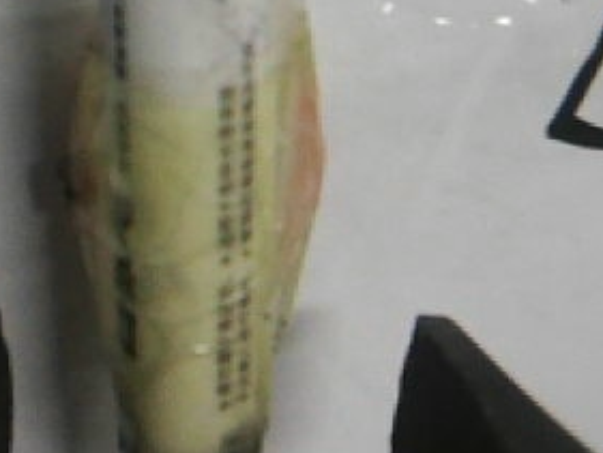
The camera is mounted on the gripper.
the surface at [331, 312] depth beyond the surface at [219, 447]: 0.035 m
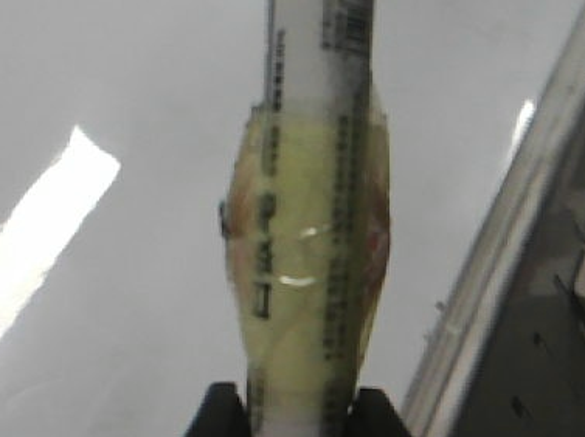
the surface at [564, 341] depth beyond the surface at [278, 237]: 0.322 m
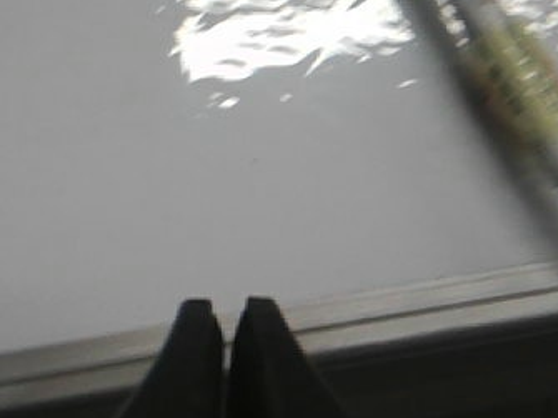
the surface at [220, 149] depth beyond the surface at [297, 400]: 0.198 m
